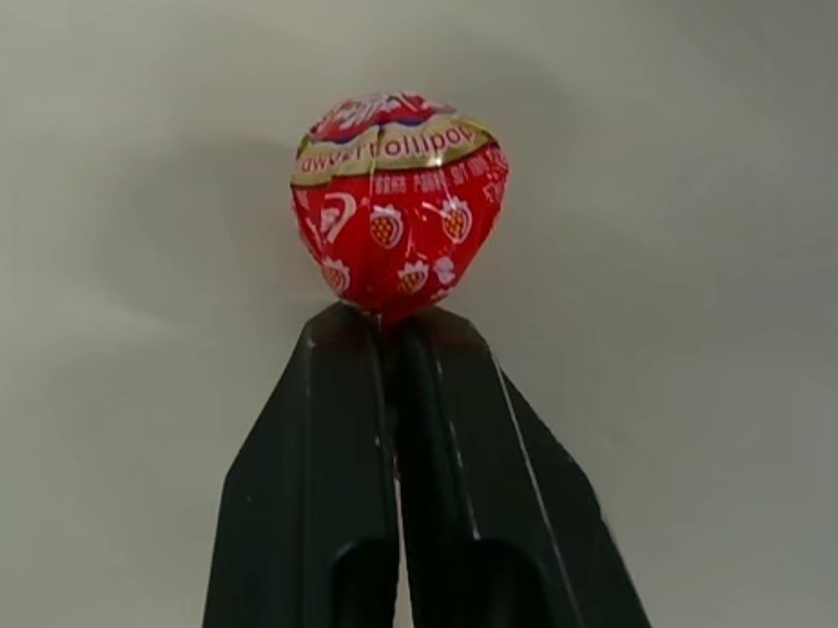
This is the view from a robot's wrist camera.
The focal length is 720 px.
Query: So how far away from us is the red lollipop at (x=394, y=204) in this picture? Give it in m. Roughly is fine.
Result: 0.08 meters
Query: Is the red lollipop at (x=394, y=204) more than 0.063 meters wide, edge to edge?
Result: nope
